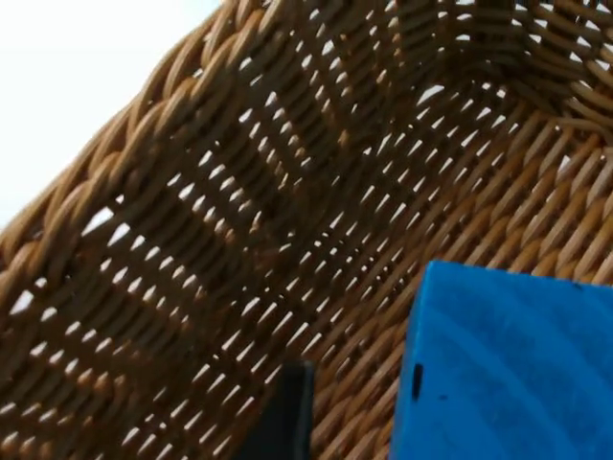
Query: How far off is the point at (121, 99) from whoever took this picture (inches)?
Result: 14.7 in.
Query: How far off is the point at (97, 15) from whoever took this picture (inches)?
Result: 15.7 in.
Query: How far off is the point at (43, 33) from whoever took this picture (inches)?
Result: 15.7 in.
